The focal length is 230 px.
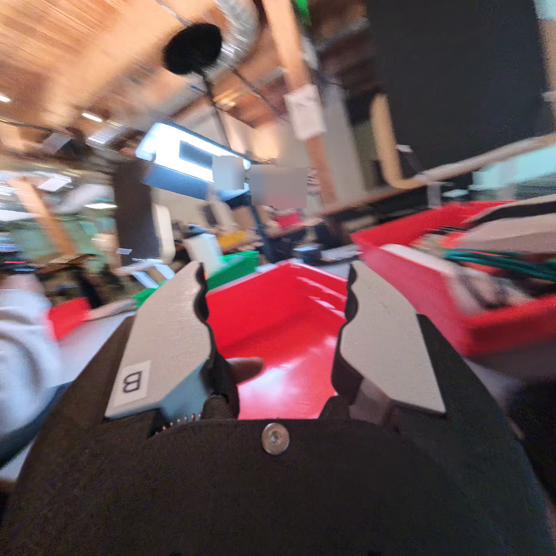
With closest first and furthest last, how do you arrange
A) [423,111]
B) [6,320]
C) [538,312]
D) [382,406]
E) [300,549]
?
[300,549] < [382,406] < [538,312] < [6,320] < [423,111]

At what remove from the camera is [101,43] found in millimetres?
2822

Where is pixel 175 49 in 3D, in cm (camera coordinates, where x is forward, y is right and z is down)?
(131.7, -57.8, -129.1)

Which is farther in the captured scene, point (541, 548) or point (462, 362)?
point (462, 362)

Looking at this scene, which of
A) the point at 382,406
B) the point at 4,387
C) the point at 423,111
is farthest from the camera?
the point at 423,111

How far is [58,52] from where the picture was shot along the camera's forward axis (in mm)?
2869

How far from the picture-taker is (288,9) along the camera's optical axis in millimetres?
2214

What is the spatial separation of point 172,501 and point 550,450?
0.224 m

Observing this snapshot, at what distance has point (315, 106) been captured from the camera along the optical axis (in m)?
2.444

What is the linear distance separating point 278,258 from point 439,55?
1744 millimetres

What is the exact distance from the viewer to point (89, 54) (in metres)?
2.915

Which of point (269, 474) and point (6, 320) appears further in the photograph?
point (6, 320)

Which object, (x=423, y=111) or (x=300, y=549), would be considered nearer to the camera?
(x=300, y=549)

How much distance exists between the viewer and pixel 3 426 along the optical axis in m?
0.332

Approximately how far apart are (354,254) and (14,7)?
4.107 m

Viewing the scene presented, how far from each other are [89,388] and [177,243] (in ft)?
8.268

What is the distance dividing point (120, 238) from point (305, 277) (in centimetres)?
94.2

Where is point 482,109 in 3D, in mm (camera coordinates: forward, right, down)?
(488, 428, -352)

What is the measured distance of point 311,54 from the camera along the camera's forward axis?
3401mm

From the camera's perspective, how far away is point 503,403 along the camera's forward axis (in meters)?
0.182

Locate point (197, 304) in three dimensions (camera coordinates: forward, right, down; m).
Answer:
(0.094, -0.032, 0.011)

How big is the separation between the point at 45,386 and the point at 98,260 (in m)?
4.696

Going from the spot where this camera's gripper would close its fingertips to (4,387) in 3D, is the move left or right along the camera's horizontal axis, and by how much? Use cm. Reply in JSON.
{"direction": "left", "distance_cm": 40.4}

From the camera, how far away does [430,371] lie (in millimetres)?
67

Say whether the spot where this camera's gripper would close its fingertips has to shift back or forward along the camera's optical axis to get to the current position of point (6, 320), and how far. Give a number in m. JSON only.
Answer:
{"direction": "forward", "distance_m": 0.271}

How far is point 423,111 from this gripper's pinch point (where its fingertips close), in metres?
0.625

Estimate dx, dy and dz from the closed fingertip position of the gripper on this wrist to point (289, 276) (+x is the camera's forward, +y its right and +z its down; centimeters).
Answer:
(29.2, 2.1, 0.7)
